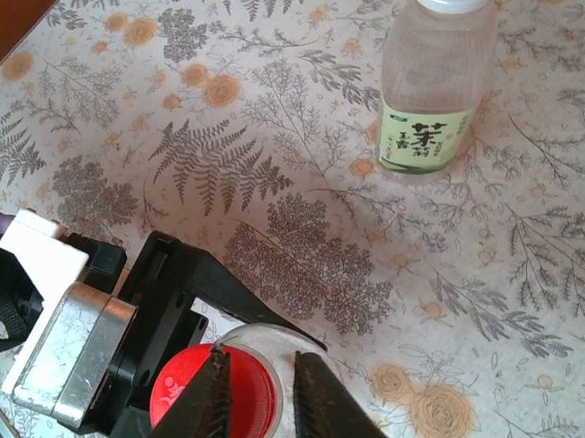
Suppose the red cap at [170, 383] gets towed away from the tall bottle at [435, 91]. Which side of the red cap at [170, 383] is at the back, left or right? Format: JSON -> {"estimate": "right"}
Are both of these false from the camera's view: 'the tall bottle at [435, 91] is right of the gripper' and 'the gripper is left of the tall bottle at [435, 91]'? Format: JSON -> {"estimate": "no"}
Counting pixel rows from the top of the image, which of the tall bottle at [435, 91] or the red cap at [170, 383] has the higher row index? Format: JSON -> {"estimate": "the red cap"}
